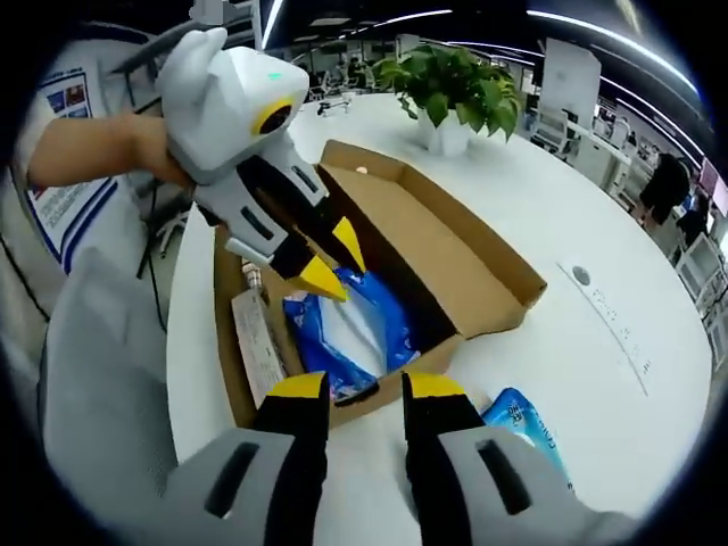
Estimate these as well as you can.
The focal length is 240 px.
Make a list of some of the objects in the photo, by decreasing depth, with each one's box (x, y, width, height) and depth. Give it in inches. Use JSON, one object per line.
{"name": "white office chair", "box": [307, 71, 24, 30], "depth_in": 161.2}
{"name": "white office chair", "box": [156, 209, 33, 49], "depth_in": 62.3}
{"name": "green potted plant", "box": [374, 44, 148, 112], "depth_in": 15.2}
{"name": "brown cardboard box", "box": [214, 141, 332, 286], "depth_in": 7.9}
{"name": "blue plastic packet", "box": [283, 268, 137, 132], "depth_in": 7.4}
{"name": "white box", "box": [231, 289, 55, 119], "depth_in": 6.0}
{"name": "blue plastic packet", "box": [481, 388, 92, 102], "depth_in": 5.6}

